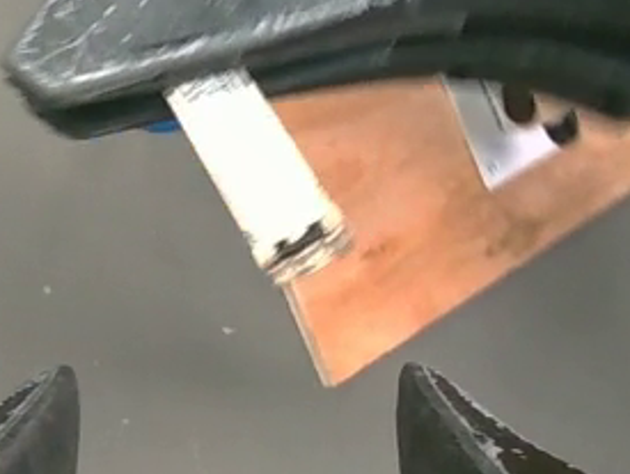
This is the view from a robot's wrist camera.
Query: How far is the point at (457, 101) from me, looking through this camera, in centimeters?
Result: 61.0
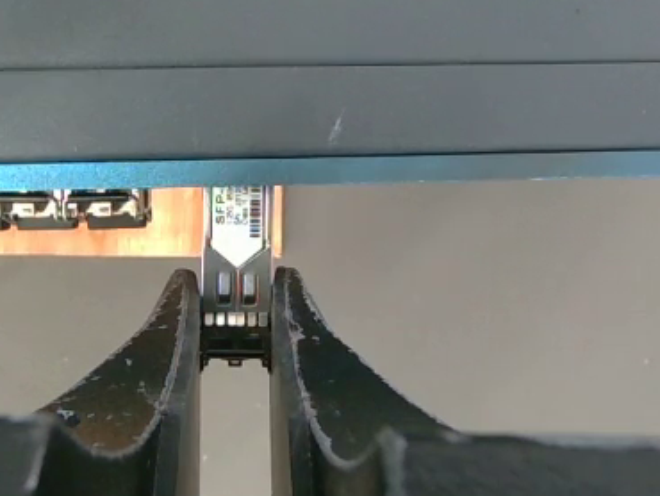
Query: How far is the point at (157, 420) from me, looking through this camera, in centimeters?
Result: 7.5
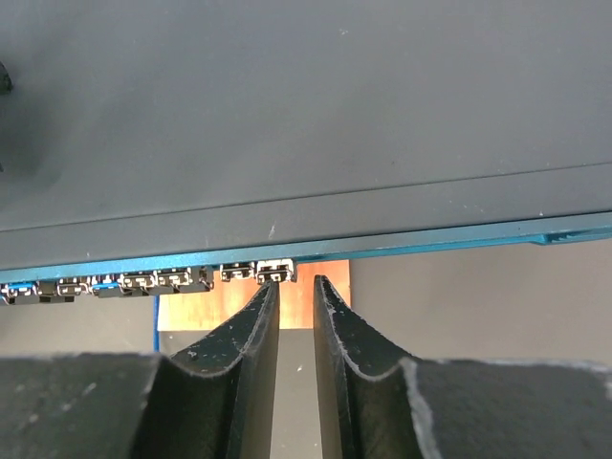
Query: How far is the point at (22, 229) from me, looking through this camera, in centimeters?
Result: 15.0
